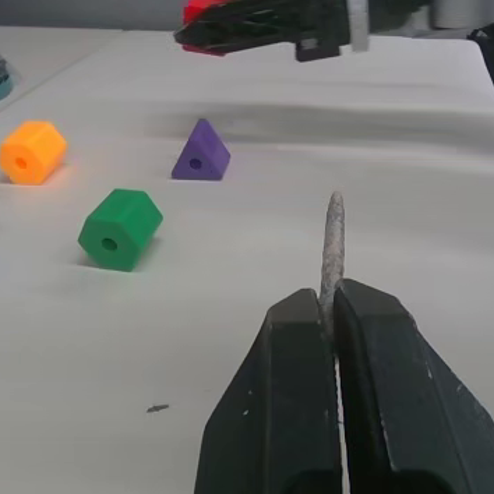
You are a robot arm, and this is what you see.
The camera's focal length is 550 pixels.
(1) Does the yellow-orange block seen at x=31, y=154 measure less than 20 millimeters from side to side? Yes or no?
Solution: no
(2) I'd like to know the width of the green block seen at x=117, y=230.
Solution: That'd be about 28 millimeters.
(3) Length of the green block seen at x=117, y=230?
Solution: Around 40 millimeters, longest side.
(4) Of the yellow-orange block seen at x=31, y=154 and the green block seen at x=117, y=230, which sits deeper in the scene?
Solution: I'd go with the yellow-orange block.
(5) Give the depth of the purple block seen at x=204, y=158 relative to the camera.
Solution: Close to 323 millimeters.
